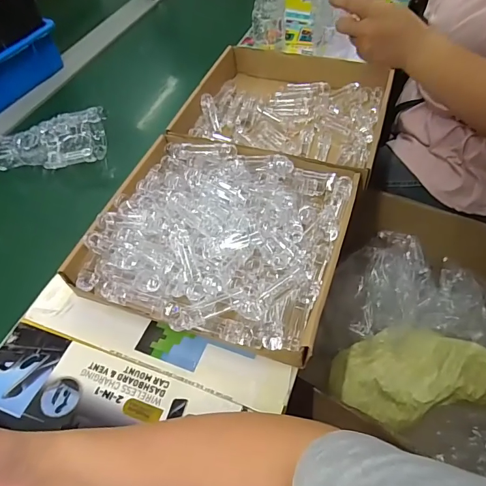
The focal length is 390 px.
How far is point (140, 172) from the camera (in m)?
0.46
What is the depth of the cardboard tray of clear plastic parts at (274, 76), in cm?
67.7
